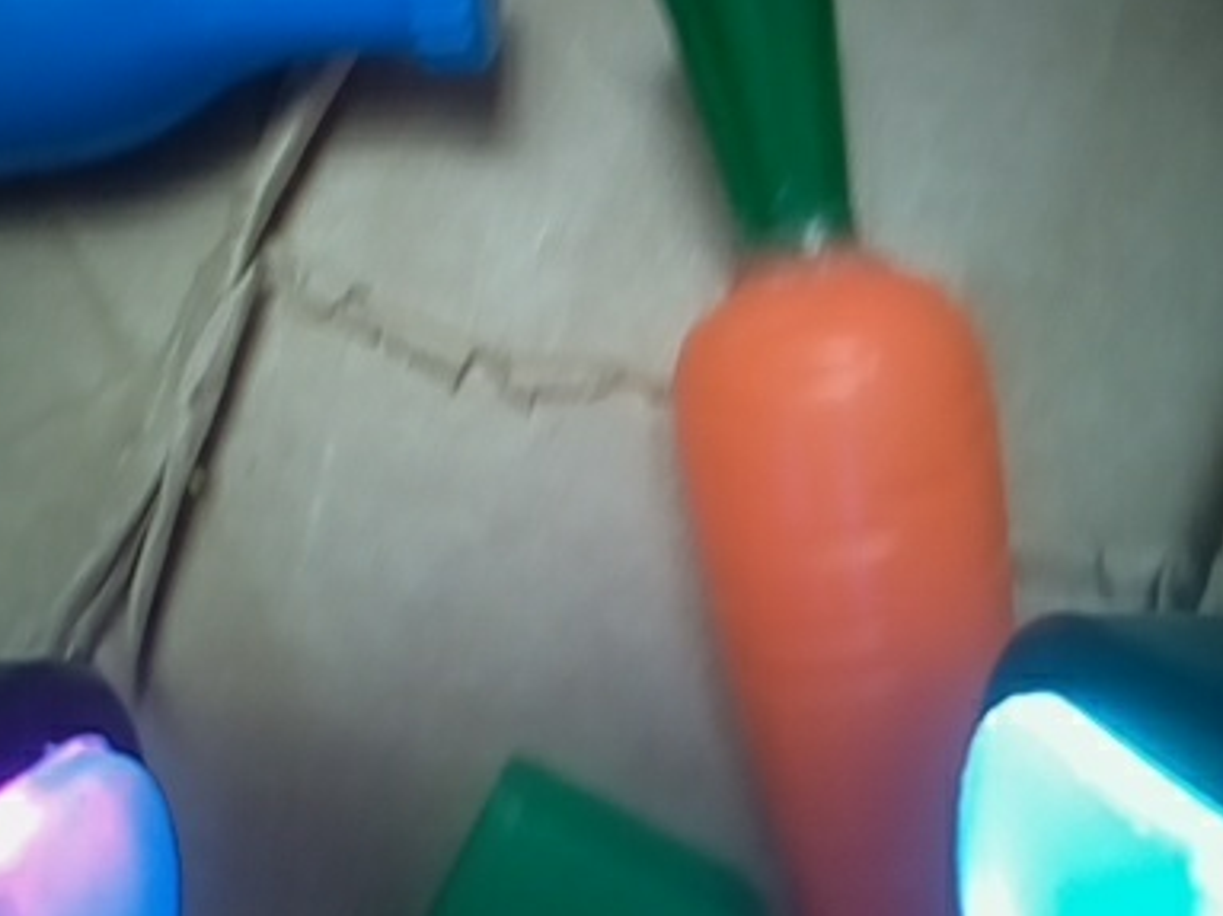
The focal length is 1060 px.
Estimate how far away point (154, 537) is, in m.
0.114
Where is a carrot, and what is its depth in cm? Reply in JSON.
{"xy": [835, 390], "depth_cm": 8.5}
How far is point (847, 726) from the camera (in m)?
0.086
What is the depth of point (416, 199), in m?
0.120
